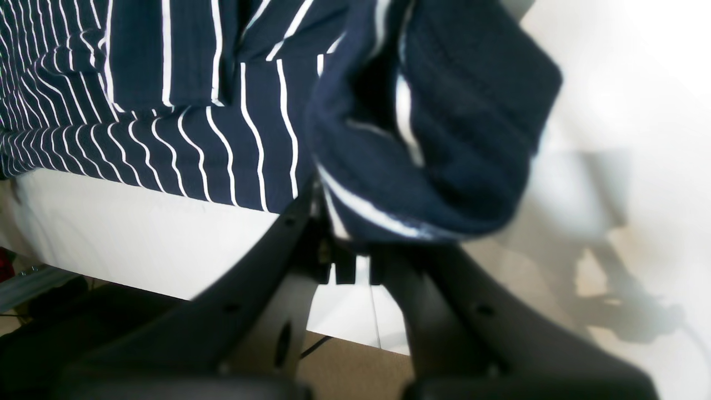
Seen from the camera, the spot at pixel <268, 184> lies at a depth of 8 inches.
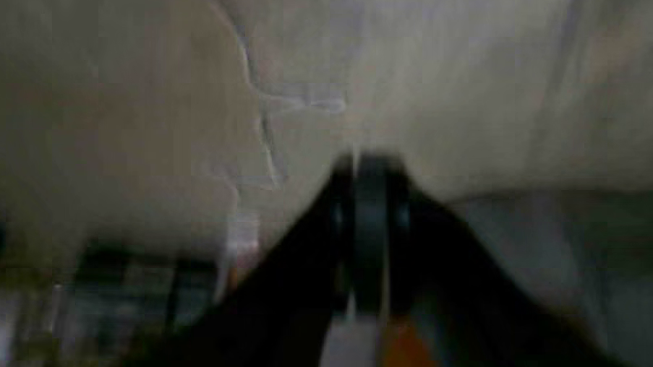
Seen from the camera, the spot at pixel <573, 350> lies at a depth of 2 inches.
